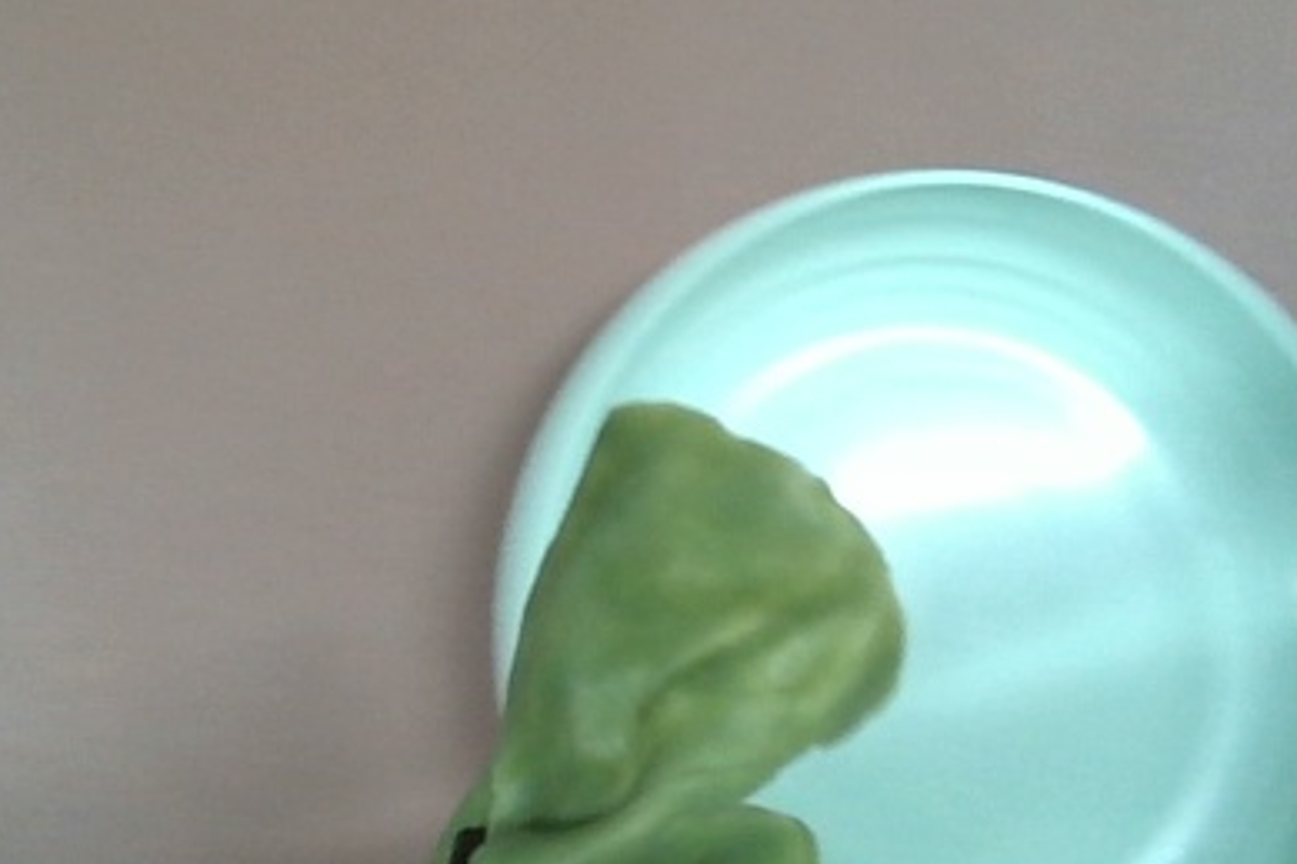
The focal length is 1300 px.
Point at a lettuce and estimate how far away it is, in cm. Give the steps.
Position in the image: (681, 642)
Edges: (515, 658), (810, 753)
Apparent size = √((810 − 515)² + (753 − 658)²) = 310 px
Physical size ≈ 3.8 cm
Depth = focal length × physical size / apparent size = 1300 × 3.8 / 310 = 15.9 cm
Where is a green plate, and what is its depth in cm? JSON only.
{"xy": [1131, 642], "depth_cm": 29.2}
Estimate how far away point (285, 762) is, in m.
0.280
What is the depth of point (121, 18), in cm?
29.6
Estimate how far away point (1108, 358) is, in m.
0.293
